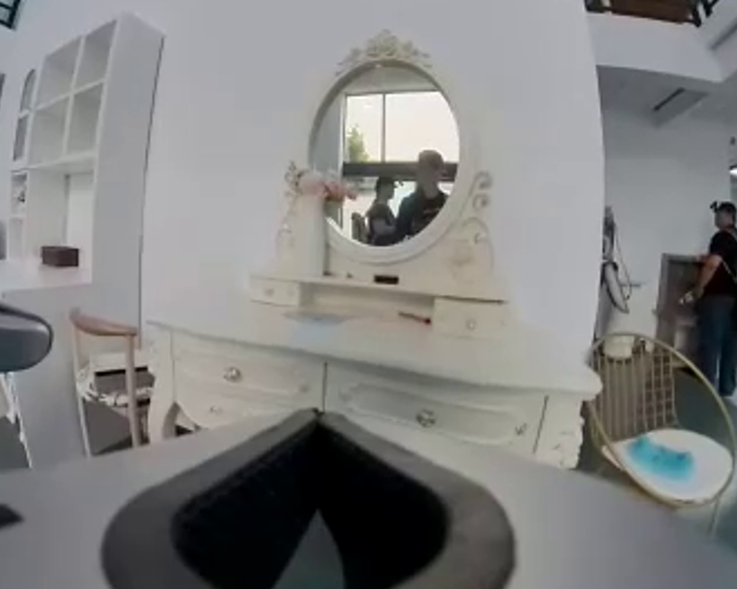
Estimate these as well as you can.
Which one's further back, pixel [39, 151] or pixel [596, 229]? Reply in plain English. Pixel [39, 151] is deeper.
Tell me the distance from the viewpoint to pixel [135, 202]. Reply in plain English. Roughly 117.4 centimetres.
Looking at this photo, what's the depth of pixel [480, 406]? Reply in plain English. Its depth is about 56.7 centimetres.
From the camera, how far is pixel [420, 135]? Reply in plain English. It's 93.9 centimetres away.
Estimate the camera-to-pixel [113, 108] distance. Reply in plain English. Pixel [113, 108] sits about 97.0 centimetres away.
